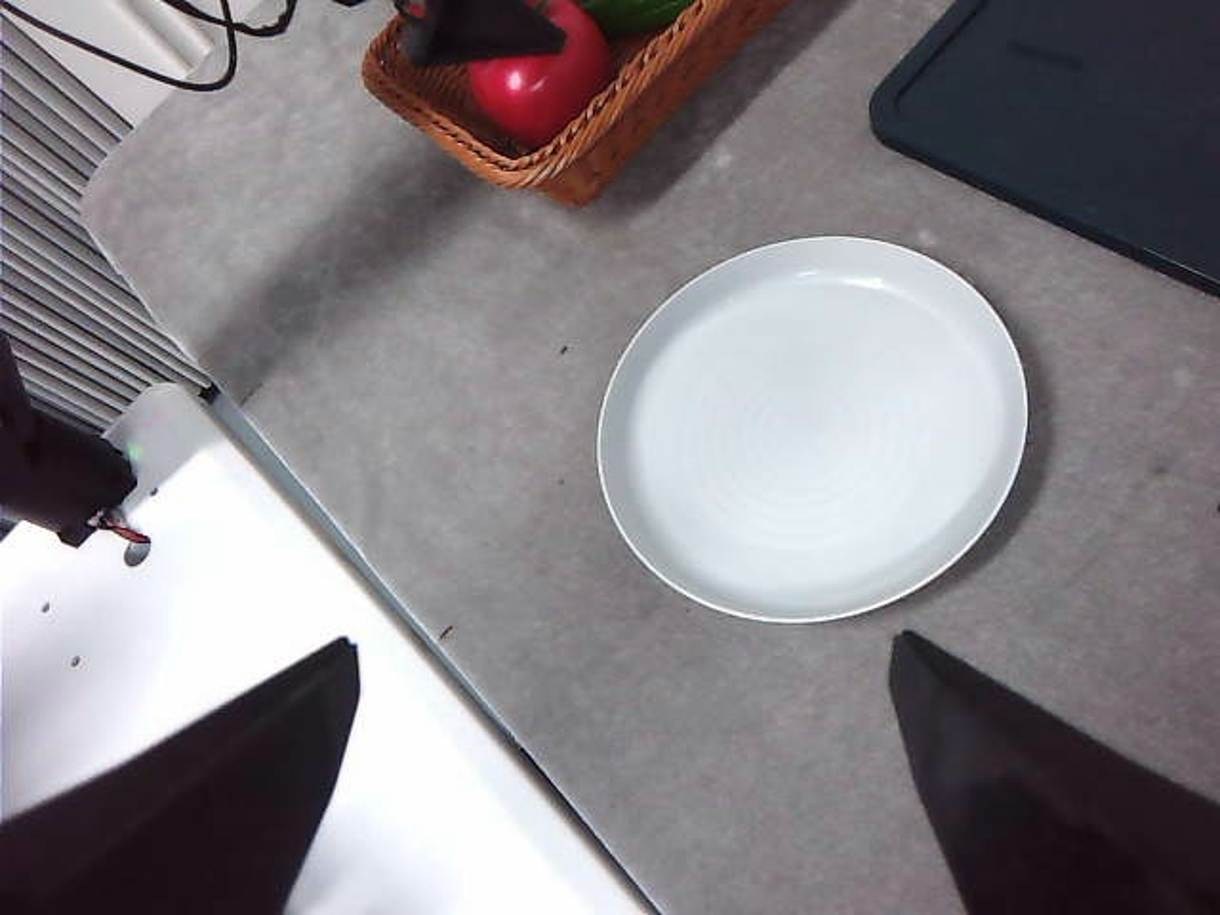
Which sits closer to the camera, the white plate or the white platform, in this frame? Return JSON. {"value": "white plate"}
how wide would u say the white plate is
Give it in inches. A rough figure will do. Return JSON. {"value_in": 7}
